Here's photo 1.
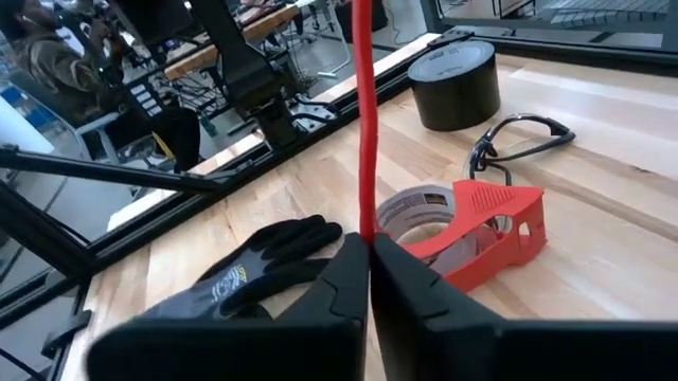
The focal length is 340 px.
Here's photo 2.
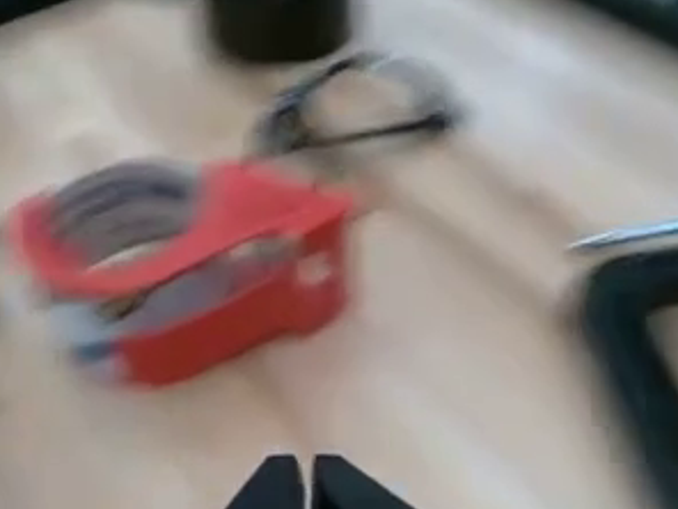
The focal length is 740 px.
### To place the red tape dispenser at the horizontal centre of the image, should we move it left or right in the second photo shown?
Right.

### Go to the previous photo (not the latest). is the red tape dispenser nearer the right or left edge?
Right.

